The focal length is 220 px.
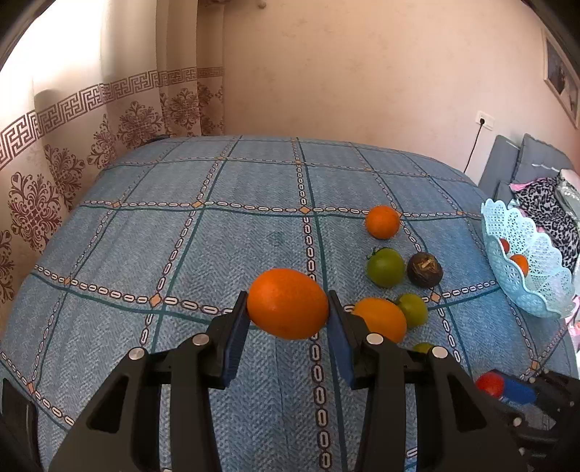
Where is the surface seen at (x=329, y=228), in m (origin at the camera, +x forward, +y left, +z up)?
(0.239, -0.045, 0.013)

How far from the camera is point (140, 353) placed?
0.061 m

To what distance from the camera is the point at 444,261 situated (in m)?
0.212

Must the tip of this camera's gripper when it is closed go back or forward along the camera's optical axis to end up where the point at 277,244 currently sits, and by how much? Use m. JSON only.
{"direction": "forward", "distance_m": 0.085}

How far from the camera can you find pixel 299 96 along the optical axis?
2.987 feet

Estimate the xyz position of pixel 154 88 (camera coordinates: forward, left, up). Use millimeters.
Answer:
(382, 328, 375)

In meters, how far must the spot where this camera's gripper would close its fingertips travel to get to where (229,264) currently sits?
0.080

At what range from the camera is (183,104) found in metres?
0.568

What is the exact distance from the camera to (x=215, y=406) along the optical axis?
10.7cm

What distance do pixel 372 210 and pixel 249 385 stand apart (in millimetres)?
203

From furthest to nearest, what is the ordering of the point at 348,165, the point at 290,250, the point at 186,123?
the point at 186,123, the point at 348,165, the point at 290,250

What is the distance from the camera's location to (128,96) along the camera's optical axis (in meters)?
0.351

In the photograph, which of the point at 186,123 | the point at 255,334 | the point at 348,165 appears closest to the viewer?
the point at 255,334

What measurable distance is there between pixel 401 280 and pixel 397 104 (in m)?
1.122

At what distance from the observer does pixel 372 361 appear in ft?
0.226

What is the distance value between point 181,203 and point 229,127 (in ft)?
3.133

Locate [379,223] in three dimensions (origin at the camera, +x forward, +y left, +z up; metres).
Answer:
(0.220, -0.096, 0.017)

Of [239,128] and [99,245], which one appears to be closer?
[99,245]

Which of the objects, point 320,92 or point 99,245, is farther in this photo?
point 320,92

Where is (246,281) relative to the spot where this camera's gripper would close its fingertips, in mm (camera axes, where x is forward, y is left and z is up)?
(51, 34, 0)

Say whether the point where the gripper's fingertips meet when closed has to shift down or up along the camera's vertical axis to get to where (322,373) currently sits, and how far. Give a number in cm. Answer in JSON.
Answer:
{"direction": "down", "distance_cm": 5.6}

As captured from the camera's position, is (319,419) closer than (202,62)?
Yes

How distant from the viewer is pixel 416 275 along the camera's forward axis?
183 mm

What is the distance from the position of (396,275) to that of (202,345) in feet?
0.530

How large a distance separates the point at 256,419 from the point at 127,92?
2.100 feet

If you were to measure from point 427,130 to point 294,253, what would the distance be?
125.1 centimetres

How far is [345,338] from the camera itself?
80 mm
